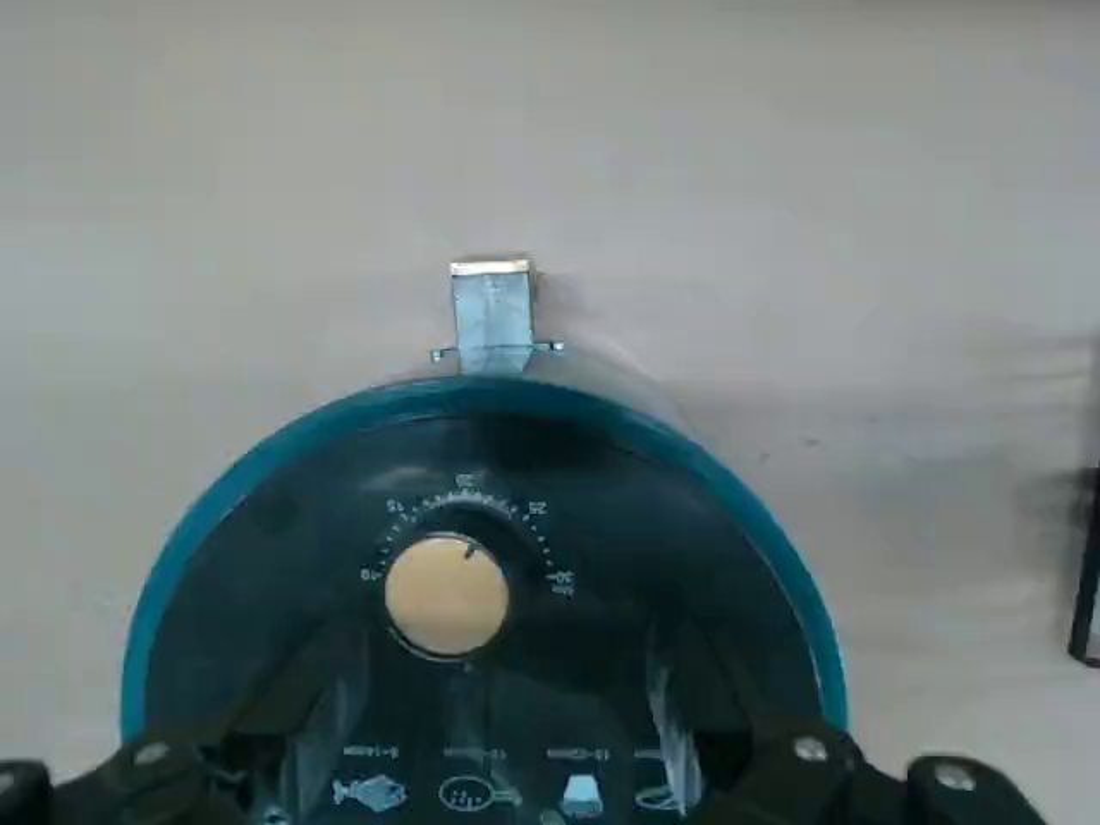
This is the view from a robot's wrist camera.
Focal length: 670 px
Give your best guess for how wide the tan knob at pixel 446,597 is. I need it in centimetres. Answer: 2.9 centimetres
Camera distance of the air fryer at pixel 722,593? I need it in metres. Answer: 0.180 metres
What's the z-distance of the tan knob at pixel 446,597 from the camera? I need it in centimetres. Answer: 16.1 centimetres
